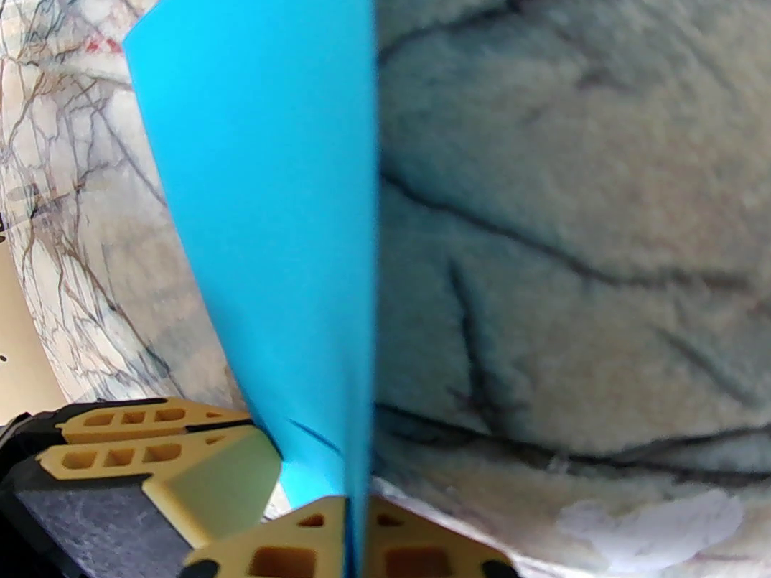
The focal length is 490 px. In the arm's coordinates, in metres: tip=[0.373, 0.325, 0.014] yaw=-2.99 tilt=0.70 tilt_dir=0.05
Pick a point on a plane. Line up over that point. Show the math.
Plane: at (270, 154)
Spot straight below the gripper: (392, 454)
Offset right in the image ≈ -0.029 m
Offset up in the image ≈ 0.059 m
Image right, in the arm's axes = (cos(yaw), sin(yaw)) = (cos(-2.99), sin(-2.99)) = (-0.989, -0.151)
Image up, in the arm's axes = (-sin(yaw), cos(yaw)) = (0.151, -0.989)
Move = offset right · image right + offset up · image up = -0.029 · (-0.989, -0.151) + 0.059 · (0.151, -0.989) = (0.038, -0.054) m
New position = tip + move = (0.373, 0.325) + (0.038, -0.054) = (0.411, 0.271) m
Distance to move = √(0.038² + (-0.054)²) = 0.066 m
Lined up to begin with (within 0.02 m)? 0.066 ≥ 0.02, so no
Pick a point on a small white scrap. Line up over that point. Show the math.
Small white scrap: at (650, 527)
Spot straight below the gripper: (392, 454)
Offset right in the image ≈ 0.056 m
Offset up in the image ≈ 0.011 m (as if seen from straight overhead; perspective puts the point's pixel below the landing spot)
Image right, in the arm's axes = (cos(yaw), sin(yaw)) = (cos(-2.99), sin(-2.99)) = (-0.989, -0.151)
Image up, in the arm's axes = (-sin(yaw), cos(yaw)) = (0.151, -0.989)
Move = offset right · image right + offset up · image up = 0.056 · (-0.989, -0.151) + 0.011 · (0.151, -0.989) = (-0.054, -0.019) m
New position = tip + move = (0.373, 0.325) + (-0.054, -0.019) = (0.319, 0.306) m
Distance to move = √((-0.054)² + (-0.019)²) = 0.057 m
Lined up to begin with (within 0.02 m)? 0.057 ≥ 0.02, so no
